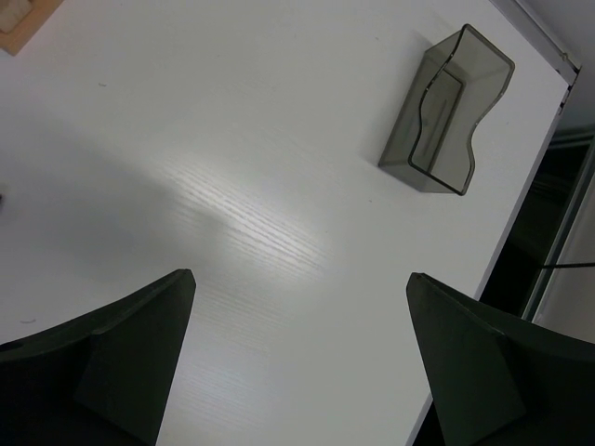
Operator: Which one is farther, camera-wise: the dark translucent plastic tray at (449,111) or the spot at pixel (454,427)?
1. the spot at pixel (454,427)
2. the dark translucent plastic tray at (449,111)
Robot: 2
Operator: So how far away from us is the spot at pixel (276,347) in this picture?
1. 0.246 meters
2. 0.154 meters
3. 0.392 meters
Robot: 3
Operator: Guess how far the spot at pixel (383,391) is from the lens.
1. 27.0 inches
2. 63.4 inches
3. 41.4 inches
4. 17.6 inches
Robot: 4
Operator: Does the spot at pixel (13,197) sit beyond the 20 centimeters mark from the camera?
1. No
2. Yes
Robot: 2
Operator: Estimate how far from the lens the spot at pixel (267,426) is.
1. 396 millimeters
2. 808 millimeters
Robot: 1
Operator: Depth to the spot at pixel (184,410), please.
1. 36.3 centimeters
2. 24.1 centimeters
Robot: 1
